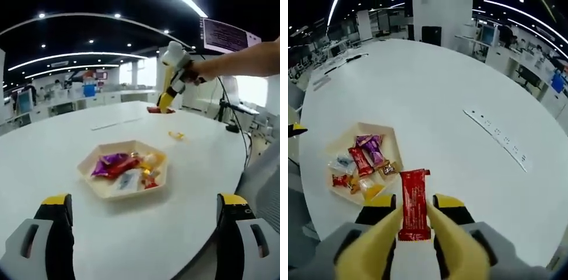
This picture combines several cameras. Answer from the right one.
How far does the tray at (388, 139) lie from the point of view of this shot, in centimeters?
30.2 cm

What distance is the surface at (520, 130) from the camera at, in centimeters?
36.7 cm

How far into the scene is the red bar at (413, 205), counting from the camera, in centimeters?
11.4 cm

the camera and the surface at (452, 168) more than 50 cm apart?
no

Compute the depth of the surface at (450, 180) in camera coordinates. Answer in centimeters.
26.4 cm

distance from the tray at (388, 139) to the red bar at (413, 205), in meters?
0.218 m

